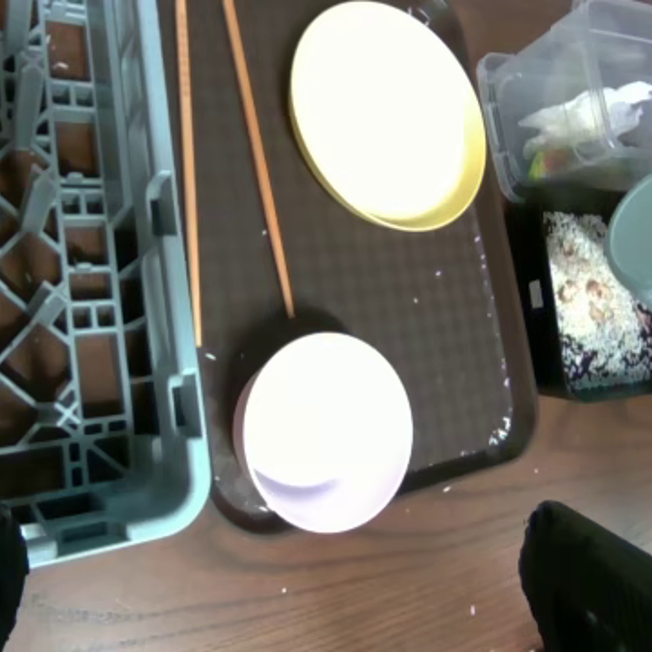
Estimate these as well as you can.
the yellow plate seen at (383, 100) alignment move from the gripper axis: Right: 9.4 centimetres; up: 2.8 centimetres.
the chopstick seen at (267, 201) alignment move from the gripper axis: Right: 0.1 centimetres; down: 3.0 centimetres.
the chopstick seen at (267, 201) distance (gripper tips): 33.6 centimetres.
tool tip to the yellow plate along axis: 43.0 centimetres.
